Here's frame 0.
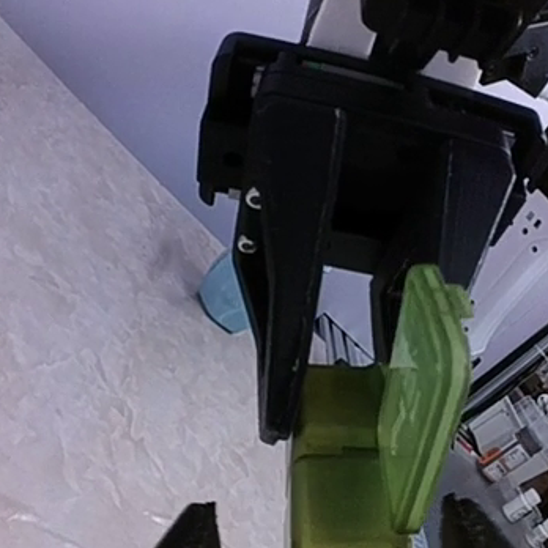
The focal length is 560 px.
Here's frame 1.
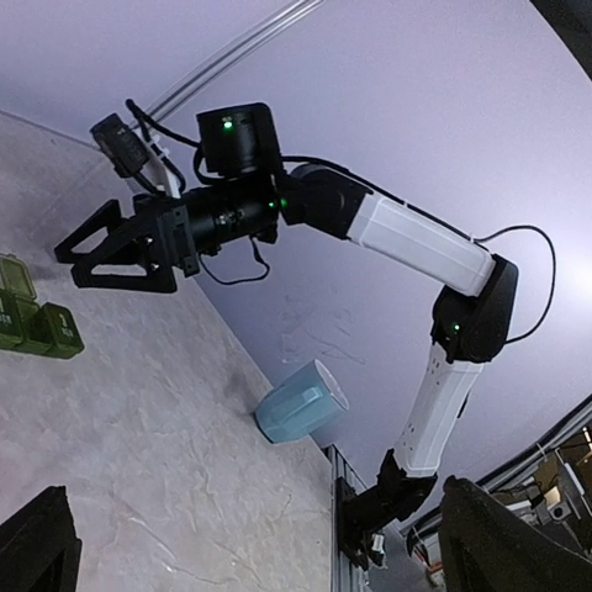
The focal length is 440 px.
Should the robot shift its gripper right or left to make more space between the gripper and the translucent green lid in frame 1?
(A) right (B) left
A
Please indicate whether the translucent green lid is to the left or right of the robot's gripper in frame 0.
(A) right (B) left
A
